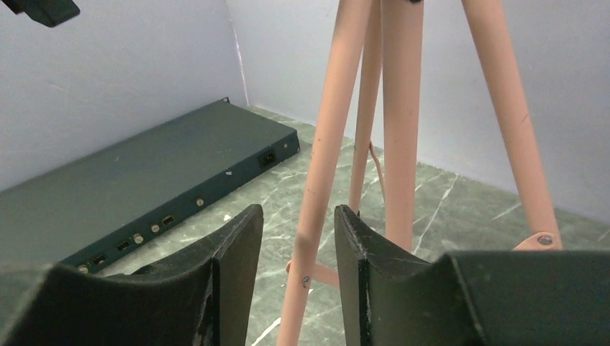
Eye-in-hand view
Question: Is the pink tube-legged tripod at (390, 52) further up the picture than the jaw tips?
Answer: yes

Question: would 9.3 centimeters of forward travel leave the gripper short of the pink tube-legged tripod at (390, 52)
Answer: no

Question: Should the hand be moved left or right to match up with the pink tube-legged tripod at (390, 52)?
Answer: right

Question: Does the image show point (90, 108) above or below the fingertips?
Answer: above

